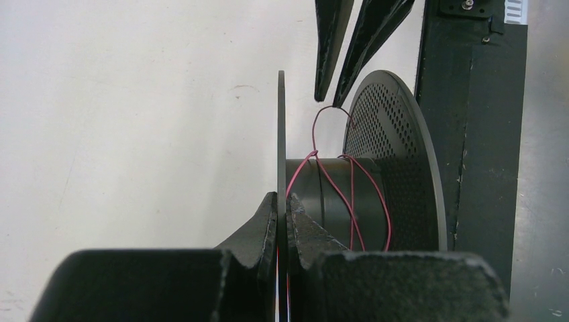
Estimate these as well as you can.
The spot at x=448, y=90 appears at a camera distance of 379 mm.
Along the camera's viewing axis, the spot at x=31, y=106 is 413 mm out.
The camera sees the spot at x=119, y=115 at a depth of 402 mm.
